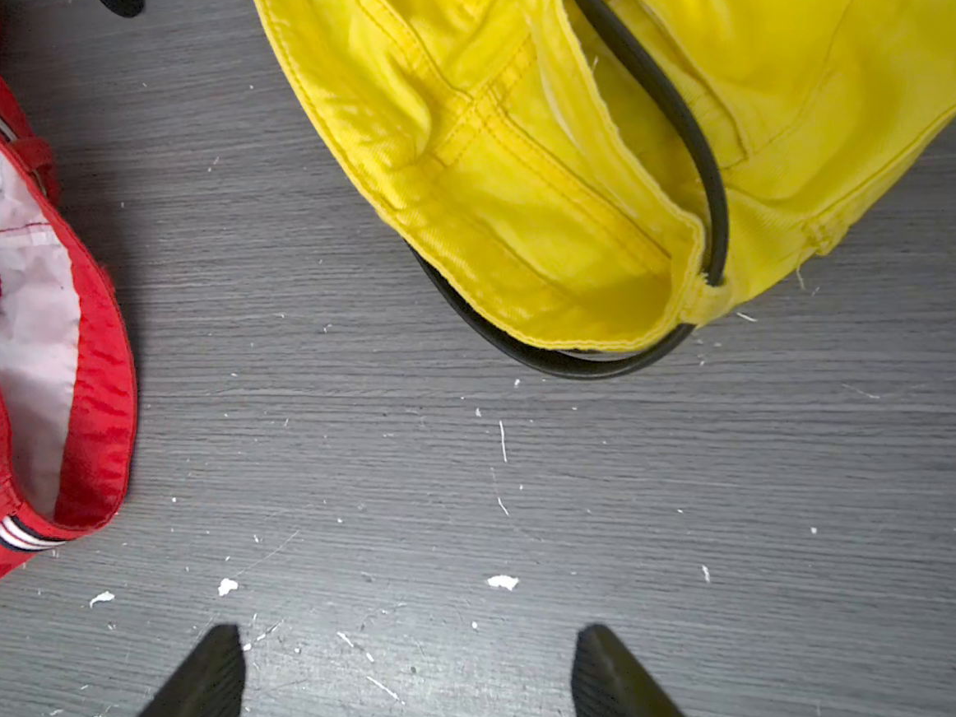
Prompt: How big is the gap between the gripper tips and the black belt located at (659, 85)? Answer in centimeters.
Response: Around 17.7 cm to the black belt located at (659, 85).

Prompt: Teleop check — nudging the hand 40 cm forward, would it still be short of the yellow trousers located at (852, 10)?
Response: No.

Prompt: In order to align with the yellow trousers located at (852, 10), should the arm translate left or right?
Response: Confirmed: right.

